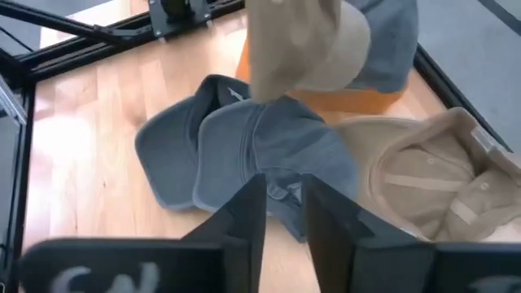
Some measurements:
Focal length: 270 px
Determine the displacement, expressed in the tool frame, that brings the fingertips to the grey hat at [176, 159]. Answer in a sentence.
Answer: The fingertips will meet the grey hat at [176, 159] after a gripper-frame move of 6 inches left, 4 inches down and 11 inches forward.
